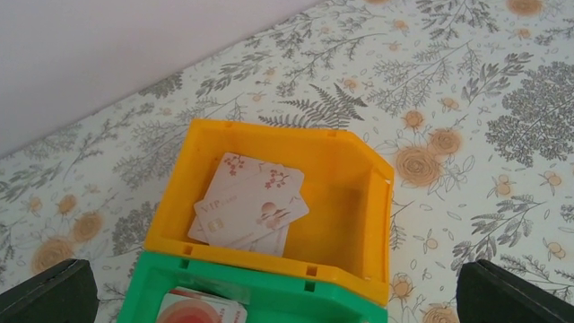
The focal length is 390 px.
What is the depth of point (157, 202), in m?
0.390
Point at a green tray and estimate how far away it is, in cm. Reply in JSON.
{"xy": [311, 319], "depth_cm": 31.1}
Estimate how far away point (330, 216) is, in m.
0.358
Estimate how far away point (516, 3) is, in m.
0.484
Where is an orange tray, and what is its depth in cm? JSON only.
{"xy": [338, 239], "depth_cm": 34.6}
